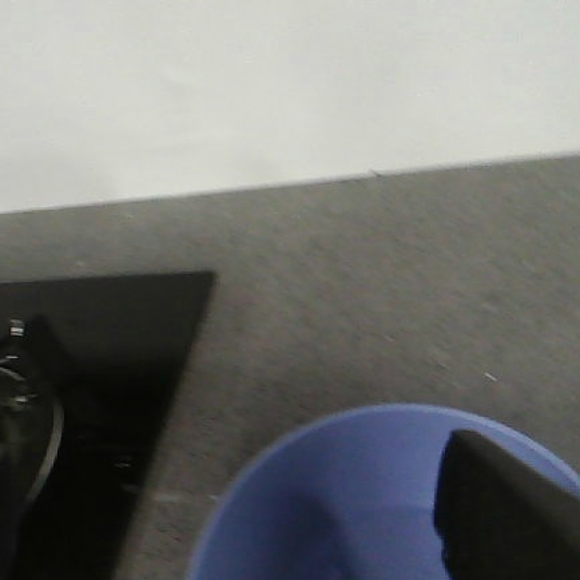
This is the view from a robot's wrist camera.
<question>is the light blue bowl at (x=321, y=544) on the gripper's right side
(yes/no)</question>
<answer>Yes</answer>
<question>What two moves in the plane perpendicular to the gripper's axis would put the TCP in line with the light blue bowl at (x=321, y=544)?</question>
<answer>4.2 cm to the right, then 13.1 cm down</answer>
